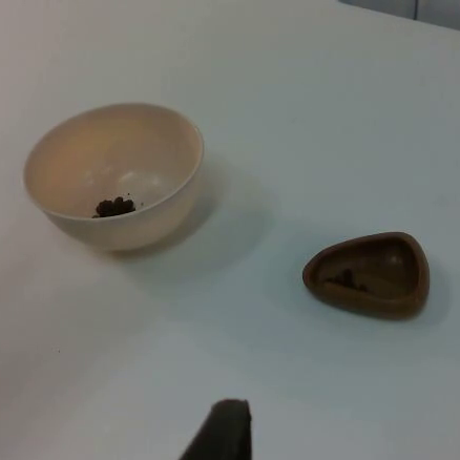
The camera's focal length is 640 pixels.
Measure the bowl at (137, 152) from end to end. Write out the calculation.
Physical size ≈ 13.7 cm
Opposite edges: (23, 177), (196, 177)
Size in the image = 196 − 23 = 173 px
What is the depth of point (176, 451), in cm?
41.8
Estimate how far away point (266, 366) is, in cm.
45.5
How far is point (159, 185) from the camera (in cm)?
58.2
